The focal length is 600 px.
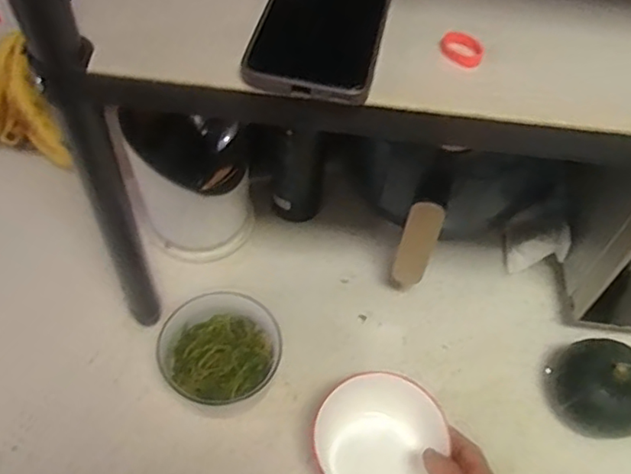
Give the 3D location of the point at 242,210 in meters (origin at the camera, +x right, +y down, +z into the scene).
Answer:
(-0.080, -0.029, 0.665)

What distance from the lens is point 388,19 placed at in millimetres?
400

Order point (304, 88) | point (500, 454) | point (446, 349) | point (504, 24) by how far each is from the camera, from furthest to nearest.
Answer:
point (446, 349)
point (500, 454)
point (504, 24)
point (304, 88)

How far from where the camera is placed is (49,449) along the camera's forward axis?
54.1 centimetres

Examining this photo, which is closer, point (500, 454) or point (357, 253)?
point (500, 454)

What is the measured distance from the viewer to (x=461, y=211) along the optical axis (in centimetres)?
63.3

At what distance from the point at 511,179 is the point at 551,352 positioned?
7.45 inches

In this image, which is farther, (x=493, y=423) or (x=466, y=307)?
(x=466, y=307)

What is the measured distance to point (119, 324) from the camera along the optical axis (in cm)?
62.0

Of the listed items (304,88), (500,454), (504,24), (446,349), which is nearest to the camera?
(304,88)

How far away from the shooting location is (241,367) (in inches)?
22.23

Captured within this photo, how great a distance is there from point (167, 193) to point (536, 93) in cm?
37.4

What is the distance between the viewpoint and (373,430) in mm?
556

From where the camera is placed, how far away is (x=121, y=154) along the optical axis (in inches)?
22.44

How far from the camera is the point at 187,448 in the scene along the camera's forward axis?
55.3 centimetres

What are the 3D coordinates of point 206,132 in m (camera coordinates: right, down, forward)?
(-0.110, -0.105, 0.609)

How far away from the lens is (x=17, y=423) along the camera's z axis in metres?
0.548

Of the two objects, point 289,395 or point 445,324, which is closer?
point 289,395

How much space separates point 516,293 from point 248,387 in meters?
0.322

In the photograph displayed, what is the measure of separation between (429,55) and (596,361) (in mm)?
345

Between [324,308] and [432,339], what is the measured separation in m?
0.119

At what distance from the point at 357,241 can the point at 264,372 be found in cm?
21.6

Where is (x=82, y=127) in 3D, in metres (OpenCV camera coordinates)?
(-0.162, -0.076, 0.419)
